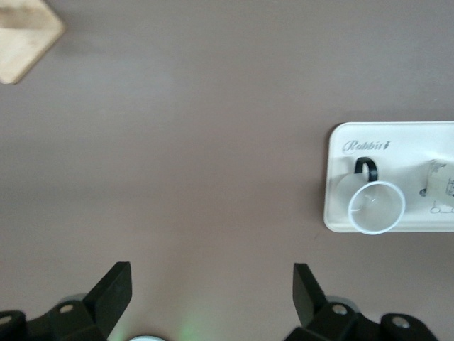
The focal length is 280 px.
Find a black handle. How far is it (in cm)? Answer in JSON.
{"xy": [363, 160], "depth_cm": 48.6}
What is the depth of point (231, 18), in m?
0.48
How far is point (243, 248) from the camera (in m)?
0.59
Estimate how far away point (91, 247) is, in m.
0.60
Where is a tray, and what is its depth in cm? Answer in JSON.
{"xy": [402, 148], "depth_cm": 52.3}
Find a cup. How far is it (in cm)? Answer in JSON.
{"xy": [372, 202], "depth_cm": 54.9}
